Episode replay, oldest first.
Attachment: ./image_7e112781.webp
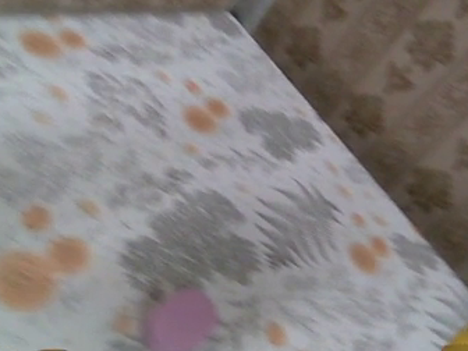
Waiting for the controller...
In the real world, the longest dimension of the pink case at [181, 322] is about 6.1 cm.
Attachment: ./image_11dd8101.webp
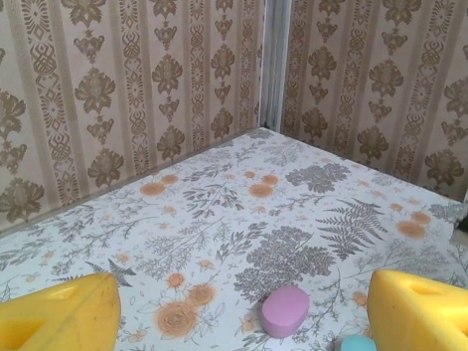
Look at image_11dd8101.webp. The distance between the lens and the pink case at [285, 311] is 40.3 cm.
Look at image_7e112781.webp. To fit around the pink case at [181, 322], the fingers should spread 4.3 cm.
